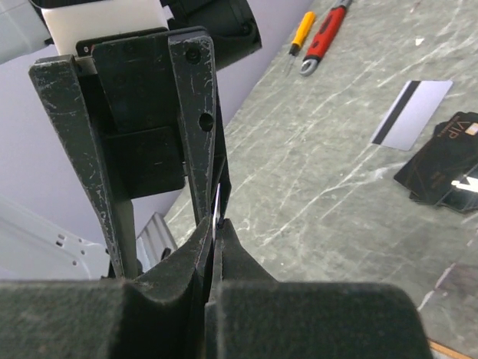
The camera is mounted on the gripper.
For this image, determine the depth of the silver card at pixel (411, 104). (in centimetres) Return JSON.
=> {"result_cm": 36.4}
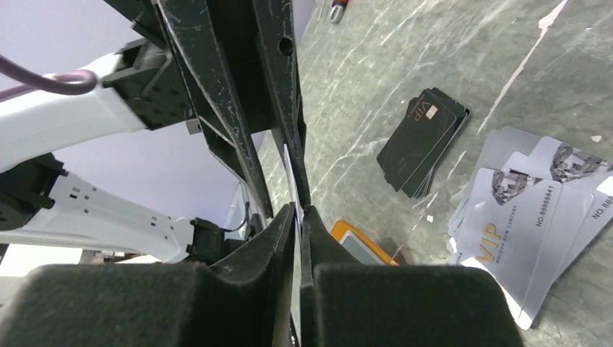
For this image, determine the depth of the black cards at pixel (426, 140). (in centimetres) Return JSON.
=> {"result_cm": 27.4}
